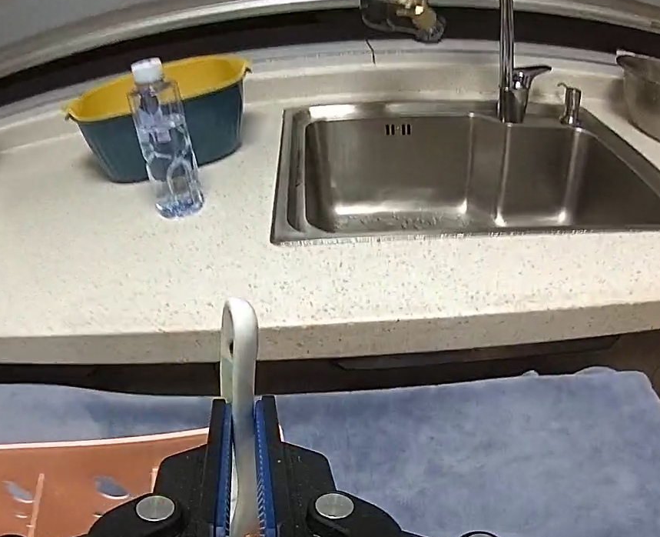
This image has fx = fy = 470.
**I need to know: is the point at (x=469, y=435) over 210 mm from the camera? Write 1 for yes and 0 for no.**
1

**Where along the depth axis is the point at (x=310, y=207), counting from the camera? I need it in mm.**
Approx. 598 mm.

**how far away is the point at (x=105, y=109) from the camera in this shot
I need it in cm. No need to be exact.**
Approx. 66 cm.

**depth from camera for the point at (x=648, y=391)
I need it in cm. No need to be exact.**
Approx. 35 cm.

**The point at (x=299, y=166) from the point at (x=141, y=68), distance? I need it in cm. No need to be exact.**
Approx. 26 cm.

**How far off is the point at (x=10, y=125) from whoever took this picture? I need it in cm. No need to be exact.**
Approx. 81 cm.

